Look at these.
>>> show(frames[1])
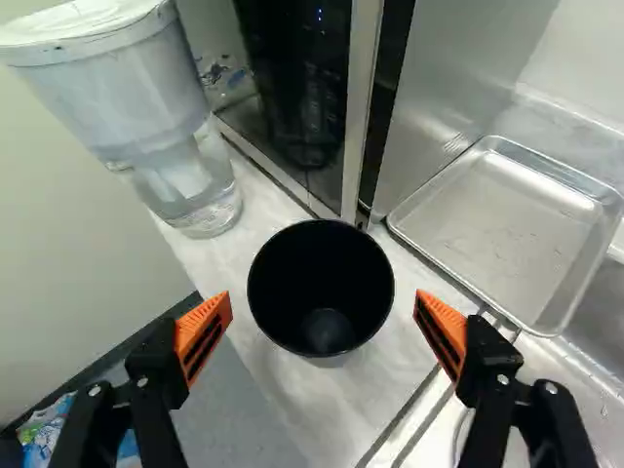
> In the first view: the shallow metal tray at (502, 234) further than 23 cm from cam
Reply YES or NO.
YES.
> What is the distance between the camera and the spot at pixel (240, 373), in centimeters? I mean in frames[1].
102.8 cm.
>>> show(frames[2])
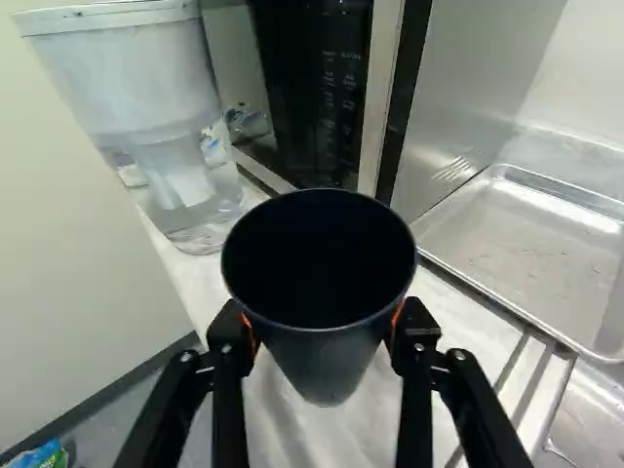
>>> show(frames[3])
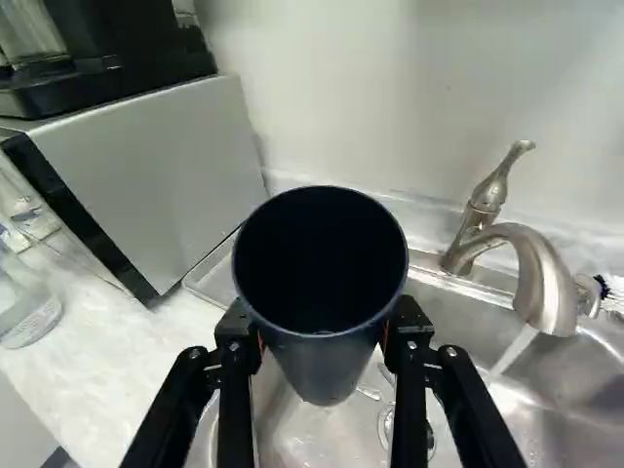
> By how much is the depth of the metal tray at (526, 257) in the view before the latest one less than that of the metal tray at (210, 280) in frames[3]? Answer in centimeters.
17.4 cm.
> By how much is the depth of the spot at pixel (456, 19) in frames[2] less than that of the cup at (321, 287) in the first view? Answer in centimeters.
8.5 cm.
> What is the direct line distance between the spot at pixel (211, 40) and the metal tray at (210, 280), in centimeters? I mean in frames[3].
51.3 cm.
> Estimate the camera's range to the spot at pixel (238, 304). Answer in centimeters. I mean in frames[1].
30.5 cm.
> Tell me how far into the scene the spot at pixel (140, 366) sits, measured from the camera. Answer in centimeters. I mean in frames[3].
36.3 cm.
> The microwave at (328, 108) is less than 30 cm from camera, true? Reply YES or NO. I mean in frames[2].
YES.
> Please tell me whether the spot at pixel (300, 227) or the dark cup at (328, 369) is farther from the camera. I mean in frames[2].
The spot at pixel (300, 227).
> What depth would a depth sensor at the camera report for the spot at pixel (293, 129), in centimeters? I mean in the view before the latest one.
26.6 cm.
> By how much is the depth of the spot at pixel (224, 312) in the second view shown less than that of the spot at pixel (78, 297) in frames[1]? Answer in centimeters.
64.3 cm.
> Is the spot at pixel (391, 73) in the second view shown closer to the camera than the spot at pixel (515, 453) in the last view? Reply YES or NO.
NO.
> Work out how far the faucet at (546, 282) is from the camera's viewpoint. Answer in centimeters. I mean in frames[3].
21.6 cm.
